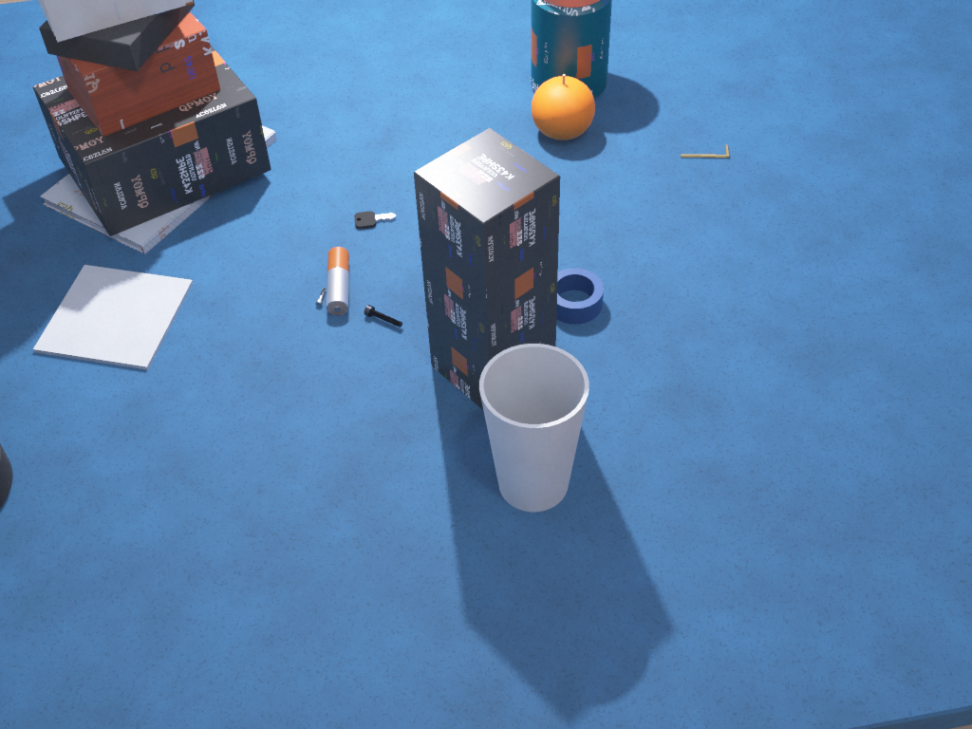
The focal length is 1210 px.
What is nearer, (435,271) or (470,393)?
(435,271)

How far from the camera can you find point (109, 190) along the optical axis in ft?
3.42

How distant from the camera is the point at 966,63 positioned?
1.22 m

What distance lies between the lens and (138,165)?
104.2 cm

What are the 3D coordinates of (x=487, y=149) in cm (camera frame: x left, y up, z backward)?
(-0.1, 14.9, -83.8)

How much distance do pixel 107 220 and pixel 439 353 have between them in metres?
0.33

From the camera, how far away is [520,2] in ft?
4.32

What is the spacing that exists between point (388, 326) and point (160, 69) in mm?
291

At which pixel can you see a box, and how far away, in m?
(158,151), 1.044 m

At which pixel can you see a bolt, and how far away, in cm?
(372, 311), 101.1 cm

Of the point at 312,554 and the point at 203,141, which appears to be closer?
the point at 312,554

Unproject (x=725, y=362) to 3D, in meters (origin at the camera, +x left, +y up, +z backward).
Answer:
(-0.193, 0.002, -0.975)

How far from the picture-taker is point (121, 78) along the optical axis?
1007mm

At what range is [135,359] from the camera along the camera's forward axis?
0.99 m

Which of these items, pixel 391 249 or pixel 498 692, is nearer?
pixel 498 692

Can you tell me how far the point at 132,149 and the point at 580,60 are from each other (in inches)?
16.59

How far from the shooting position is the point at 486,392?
829mm

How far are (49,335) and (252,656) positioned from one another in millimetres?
357

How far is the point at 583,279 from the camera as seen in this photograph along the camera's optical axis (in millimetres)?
1019
